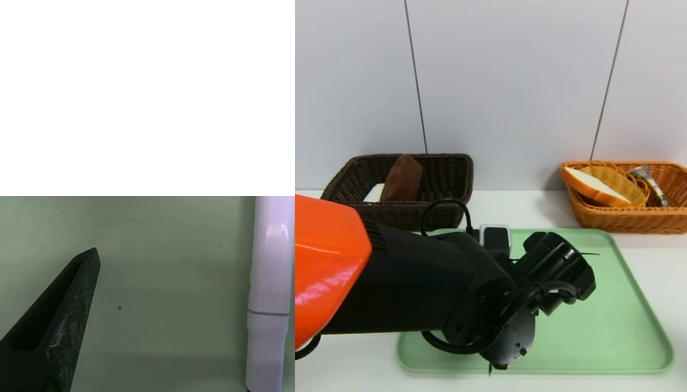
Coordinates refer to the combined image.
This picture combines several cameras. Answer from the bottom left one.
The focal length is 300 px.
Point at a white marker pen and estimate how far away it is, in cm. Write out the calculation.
Location: (273, 252)
Edge pixels: (252, 250), (292, 253)
Size in the image = sqrt((292 - 252)^2 + (253 - 250)^2) = 40 px
Actual size: about 1.6 cm
Depth = focal length * actual size / size in the image = 300 * 1.6 / 40 = 12.0 cm
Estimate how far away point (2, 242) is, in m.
0.138
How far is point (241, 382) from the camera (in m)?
0.133
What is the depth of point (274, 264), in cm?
11.8
